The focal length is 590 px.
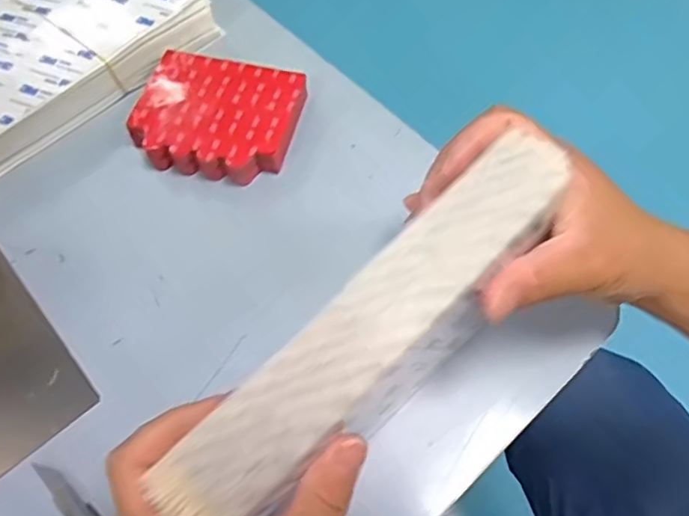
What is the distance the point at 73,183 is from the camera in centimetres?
41.2

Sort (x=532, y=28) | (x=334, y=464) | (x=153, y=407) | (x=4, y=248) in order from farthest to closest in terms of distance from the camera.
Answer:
(x=532, y=28), (x=4, y=248), (x=153, y=407), (x=334, y=464)

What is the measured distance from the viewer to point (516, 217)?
24.3 centimetres

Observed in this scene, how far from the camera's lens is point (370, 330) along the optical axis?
0.22 m

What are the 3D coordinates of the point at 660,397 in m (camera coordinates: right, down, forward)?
(0.309, 0.136, 0.578)

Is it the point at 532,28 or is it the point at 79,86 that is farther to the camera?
the point at 532,28

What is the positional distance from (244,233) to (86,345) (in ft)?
0.39

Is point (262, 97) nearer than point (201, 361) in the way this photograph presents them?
No

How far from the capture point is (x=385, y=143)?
0.42 meters

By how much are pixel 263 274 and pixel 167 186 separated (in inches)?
3.69

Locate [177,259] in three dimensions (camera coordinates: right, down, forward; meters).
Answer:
(-0.110, 0.001, 0.388)

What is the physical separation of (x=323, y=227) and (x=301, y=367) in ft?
0.64

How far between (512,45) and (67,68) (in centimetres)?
198.7

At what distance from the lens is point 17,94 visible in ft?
1.32

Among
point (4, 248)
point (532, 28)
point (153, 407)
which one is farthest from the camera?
point (532, 28)

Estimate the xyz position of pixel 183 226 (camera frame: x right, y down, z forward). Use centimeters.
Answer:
(-10.9, -2.1, 39.8)

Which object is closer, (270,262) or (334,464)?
(334,464)

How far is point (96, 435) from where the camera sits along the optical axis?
33.5 cm

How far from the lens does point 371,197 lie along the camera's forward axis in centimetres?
41.1

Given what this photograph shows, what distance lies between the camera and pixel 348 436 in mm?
232

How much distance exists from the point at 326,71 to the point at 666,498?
0.44 m

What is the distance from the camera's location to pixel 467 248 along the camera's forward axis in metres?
0.24
